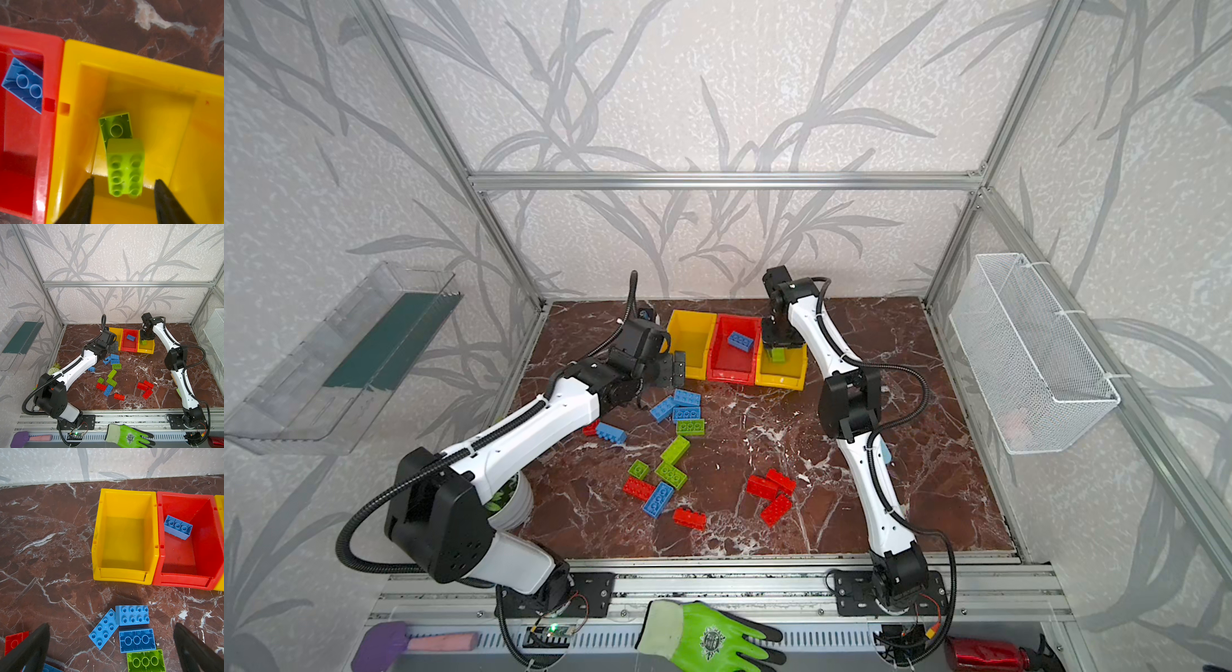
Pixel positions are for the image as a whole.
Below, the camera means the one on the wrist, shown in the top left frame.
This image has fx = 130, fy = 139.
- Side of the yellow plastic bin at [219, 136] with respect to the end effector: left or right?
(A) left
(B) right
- (B) right
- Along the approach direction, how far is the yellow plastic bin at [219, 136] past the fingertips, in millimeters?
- 14 millimeters
